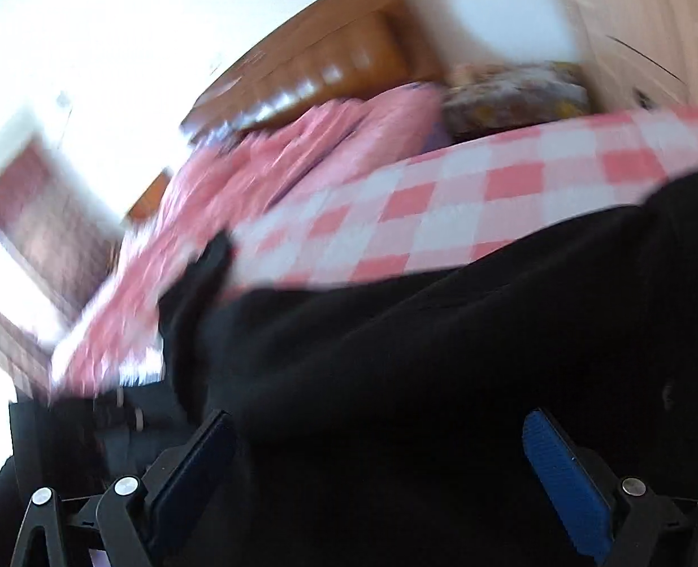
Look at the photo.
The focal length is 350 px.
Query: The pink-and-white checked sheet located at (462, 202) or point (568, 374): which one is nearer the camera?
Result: Point (568, 374).
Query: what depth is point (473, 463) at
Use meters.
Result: 0.138 m.
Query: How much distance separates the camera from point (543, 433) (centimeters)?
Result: 8.5 cm.
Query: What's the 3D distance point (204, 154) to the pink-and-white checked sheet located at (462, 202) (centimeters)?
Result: 180.8 cm.
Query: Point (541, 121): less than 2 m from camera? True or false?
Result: True.
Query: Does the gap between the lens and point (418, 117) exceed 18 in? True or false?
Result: True.
